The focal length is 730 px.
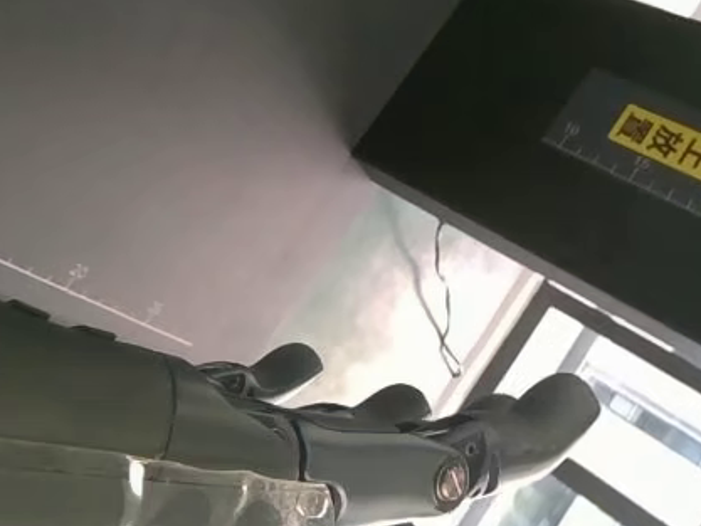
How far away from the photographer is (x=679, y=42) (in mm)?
257

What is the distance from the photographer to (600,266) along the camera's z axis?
0.800ft

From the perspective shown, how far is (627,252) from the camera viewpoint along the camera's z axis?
241mm

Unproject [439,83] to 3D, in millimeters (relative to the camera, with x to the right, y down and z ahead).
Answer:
(37, -75, 295)

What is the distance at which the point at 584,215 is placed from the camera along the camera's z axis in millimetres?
252

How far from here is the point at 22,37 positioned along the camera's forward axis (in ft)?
0.609

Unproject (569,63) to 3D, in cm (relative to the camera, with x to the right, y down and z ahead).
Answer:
(8.6, -7.8, 27.3)

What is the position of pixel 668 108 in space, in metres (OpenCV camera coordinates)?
(0.115, -0.056, 0.251)

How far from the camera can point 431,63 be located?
0.301m

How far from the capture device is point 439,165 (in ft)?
0.928

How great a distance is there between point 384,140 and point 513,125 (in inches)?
2.15

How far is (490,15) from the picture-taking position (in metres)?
0.296

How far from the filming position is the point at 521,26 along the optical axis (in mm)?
288
